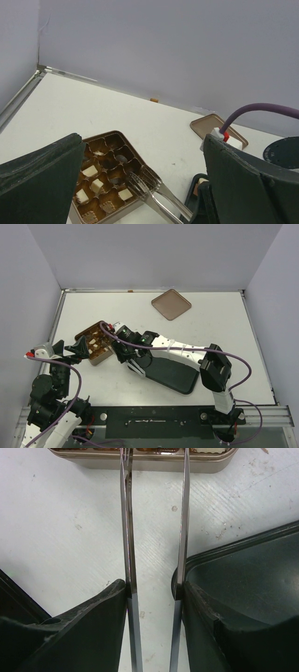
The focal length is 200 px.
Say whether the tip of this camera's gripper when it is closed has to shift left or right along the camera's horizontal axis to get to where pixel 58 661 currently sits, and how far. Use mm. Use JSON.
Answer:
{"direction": "left", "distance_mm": 27}

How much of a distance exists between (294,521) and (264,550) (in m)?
0.042

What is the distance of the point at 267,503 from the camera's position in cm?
21.4

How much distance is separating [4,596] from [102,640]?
0.306 meters

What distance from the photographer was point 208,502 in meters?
0.227

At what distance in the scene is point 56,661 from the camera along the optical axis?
0.172 feet

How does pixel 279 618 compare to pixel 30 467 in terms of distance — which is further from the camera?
pixel 30 467

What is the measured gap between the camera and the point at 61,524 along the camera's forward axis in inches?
10.77

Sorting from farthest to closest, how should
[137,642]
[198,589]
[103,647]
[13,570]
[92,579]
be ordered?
[13,570] → [92,579] → [137,642] → [198,589] → [103,647]

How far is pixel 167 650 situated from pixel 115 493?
0.219 m

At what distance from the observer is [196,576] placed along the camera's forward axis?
0.812 feet

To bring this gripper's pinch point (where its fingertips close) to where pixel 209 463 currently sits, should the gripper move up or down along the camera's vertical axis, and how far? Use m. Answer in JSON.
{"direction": "up", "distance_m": 0.107}

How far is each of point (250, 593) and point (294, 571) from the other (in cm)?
5.4

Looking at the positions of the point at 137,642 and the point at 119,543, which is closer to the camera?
the point at 137,642

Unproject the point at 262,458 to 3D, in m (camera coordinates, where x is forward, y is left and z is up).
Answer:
(0.205, -0.119, 0.106)

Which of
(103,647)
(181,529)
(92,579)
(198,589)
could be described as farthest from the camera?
(92,579)

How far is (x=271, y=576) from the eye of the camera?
0.228 metres

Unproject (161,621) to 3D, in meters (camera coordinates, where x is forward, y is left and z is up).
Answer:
(0.273, -0.017, -0.083)

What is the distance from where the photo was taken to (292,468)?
201mm

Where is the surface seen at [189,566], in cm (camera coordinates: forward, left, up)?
(24.4, -4.9, -0.8)

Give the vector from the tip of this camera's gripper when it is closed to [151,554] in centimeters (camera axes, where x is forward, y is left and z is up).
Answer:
(10.6, 0.1, 2.5)

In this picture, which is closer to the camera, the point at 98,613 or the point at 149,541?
the point at 98,613

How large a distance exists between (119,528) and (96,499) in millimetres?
46

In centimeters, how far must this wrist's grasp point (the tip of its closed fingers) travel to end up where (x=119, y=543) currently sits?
12.6

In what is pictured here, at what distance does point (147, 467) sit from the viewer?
0.216 m

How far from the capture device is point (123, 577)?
271mm

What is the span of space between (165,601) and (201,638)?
0.184 m
